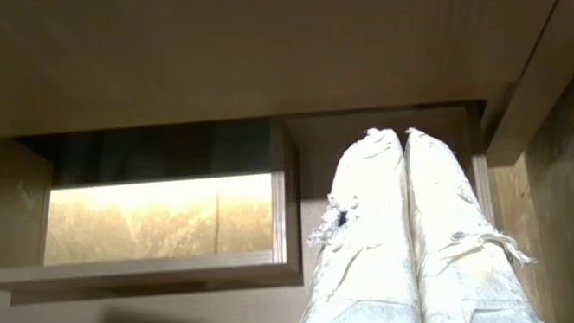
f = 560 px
> Checking: how far is the spot at pixel (x=542, y=85) from my camera right now? [millimeters] Reply in plain English.
The picture puts the spot at pixel (x=542, y=85) at a depth of 646 millimetres.
> In this image, which is closer: the spot at pixel (x=187, y=319) or the spot at pixel (x=209, y=47)? Reply in plain English.
Of the spot at pixel (x=209, y=47) and the spot at pixel (x=187, y=319), the one nearer the lens is the spot at pixel (x=209, y=47).
> I'd like to know the distance between the spot at pixel (x=542, y=85) and the spot at pixel (x=143, y=65). [millimeters] Reply in plain English.
From the spot at pixel (x=542, y=85) to the spot at pixel (x=143, y=65) it is 454 millimetres.
